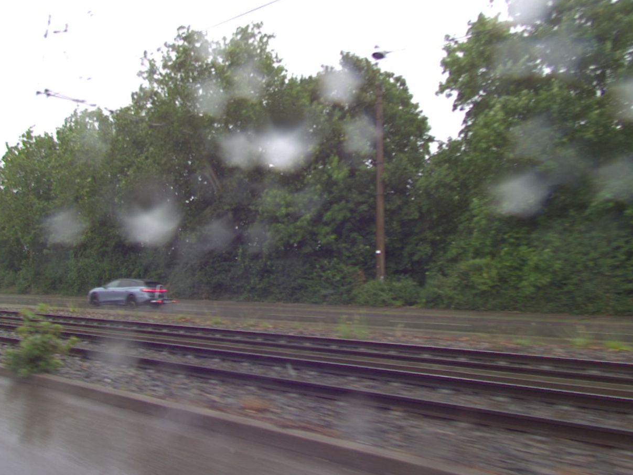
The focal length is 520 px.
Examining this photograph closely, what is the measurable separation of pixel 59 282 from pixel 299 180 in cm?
2536

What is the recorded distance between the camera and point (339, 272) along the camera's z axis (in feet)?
95.9

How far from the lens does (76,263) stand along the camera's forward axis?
41813 mm

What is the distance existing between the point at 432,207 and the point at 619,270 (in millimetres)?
9250

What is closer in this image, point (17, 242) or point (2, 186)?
point (2, 186)

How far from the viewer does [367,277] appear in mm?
29867

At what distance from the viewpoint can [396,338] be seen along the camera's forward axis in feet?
39.8

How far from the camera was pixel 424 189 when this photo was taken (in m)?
28.2

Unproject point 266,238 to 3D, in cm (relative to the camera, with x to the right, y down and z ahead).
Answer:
(-313, 4, 3203)

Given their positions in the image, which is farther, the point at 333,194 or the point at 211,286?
the point at 211,286

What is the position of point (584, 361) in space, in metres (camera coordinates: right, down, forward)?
(4.25, 1.95, 9.06)

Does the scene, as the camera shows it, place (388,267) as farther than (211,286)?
No

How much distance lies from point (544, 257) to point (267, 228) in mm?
14441

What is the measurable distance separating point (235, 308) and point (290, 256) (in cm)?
472

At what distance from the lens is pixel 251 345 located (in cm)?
1069

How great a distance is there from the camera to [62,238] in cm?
4222

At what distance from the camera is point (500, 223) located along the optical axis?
25.1 metres

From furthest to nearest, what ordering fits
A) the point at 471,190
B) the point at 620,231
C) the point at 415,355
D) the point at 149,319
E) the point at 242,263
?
the point at 242,263
the point at 471,190
the point at 620,231
the point at 149,319
the point at 415,355

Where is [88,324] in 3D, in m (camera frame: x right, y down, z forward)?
(-7.42, 2.73, 16.15)

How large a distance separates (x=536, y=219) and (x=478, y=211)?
134 inches

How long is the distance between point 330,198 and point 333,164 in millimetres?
1865

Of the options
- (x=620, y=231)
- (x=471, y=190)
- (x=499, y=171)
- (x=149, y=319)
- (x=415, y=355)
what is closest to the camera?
(x=415, y=355)

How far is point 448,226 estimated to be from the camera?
29.9m
